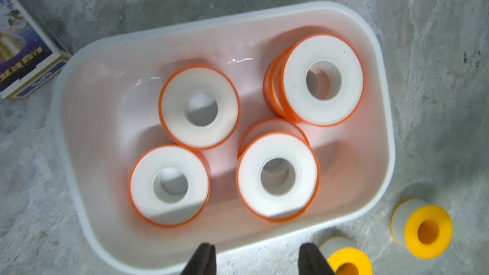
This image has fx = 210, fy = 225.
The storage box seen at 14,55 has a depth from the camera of 18.2 centimeters.
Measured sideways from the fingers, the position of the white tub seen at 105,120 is 13.9 centimeters left.
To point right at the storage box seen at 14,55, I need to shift 20.8 centimeters left and 6.0 centimeters up.
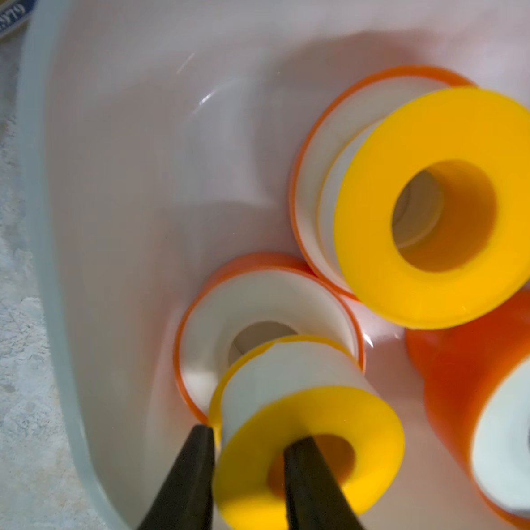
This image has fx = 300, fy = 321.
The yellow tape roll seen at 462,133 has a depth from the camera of 7.2 centimeters.
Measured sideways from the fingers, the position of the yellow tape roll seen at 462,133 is 5.1 centimeters right.
